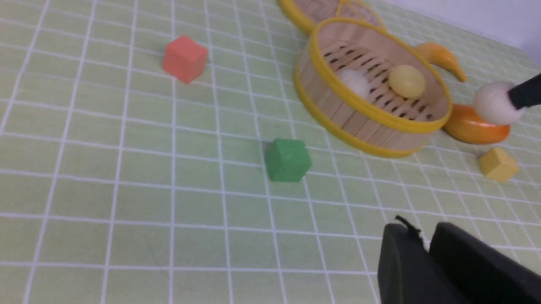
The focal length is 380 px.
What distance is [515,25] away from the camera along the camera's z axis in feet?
3.150

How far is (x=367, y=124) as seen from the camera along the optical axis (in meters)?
0.473

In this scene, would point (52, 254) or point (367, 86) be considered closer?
point (52, 254)

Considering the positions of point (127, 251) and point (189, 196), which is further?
point (189, 196)

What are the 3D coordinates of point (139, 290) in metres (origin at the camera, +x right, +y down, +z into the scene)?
(-0.102, 0.102, 0.292)

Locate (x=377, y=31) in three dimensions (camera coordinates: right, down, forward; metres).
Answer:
(0.165, -0.200, 0.610)

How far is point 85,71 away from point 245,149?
188 mm

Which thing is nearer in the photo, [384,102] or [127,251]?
[127,251]

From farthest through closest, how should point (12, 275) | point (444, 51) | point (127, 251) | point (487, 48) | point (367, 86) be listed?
1. point (487, 48)
2. point (444, 51)
3. point (367, 86)
4. point (127, 251)
5. point (12, 275)

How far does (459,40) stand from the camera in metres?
0.946

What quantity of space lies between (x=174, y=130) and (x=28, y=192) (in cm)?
14.6

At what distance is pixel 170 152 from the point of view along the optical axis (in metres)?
0.386

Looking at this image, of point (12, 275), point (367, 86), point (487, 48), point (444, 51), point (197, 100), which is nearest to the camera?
point (12, 275)

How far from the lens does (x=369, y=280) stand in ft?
1.272

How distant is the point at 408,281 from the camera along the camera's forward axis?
8.7 cm

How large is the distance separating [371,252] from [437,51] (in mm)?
491

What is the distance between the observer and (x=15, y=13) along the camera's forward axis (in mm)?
418

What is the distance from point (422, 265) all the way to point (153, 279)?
25.7 centimetres

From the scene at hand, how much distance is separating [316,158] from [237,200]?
0.132m

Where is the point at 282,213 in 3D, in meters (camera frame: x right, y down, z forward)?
(0.010, 0.058, 0.395)

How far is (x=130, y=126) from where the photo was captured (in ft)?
1.269

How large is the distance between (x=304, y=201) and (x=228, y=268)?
0.122 m

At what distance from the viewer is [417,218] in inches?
18.82
